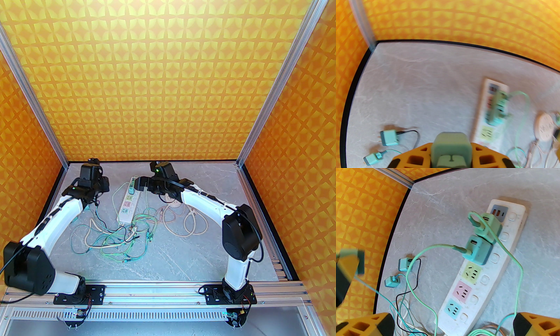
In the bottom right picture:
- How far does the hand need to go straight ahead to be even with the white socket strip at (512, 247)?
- 14.5 cm
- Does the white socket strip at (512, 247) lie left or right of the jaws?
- Right
